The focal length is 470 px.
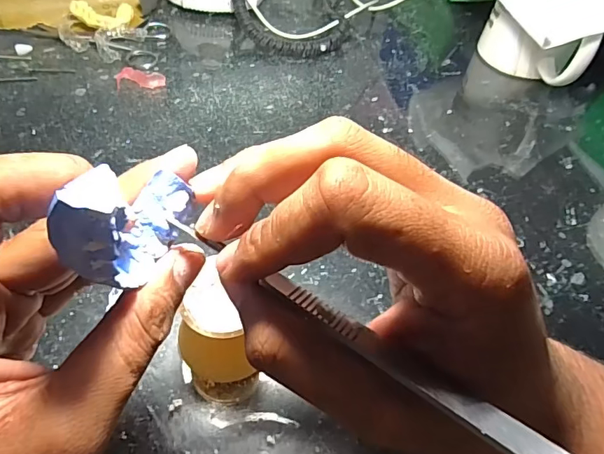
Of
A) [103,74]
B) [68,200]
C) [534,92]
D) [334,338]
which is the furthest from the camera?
[534,92]

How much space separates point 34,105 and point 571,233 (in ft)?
1.353

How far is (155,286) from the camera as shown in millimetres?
147

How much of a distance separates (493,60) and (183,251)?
40.0 cm

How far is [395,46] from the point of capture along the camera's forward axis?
0.458m

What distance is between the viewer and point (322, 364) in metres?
0.135

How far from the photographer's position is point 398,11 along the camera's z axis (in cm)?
50.0

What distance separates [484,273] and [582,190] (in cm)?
29.3

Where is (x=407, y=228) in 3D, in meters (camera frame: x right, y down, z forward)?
(0.025, 0.000, 0.114)

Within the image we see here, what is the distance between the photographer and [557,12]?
36.5 cm

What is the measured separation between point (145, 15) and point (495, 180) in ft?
1.179

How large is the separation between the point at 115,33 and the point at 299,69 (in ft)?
0.574

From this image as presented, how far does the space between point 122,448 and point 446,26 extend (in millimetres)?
476

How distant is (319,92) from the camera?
0.405m

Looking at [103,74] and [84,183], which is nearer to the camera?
[84,183]

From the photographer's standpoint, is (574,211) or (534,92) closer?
(574,211)

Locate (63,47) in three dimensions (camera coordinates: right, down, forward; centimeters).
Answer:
(-22.1, -16.6, 40.4)

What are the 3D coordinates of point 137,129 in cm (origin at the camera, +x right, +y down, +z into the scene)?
(-13.0, -7.7, 35.5)

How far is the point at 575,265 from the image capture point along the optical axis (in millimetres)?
320

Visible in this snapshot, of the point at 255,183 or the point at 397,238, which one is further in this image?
the point at 255,183

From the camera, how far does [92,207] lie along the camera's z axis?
10.8 cm

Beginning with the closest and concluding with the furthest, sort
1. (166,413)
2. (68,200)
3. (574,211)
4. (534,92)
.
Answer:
(68,200) → (166,413) → (574,211) → (534,92)

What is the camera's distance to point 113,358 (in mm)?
135
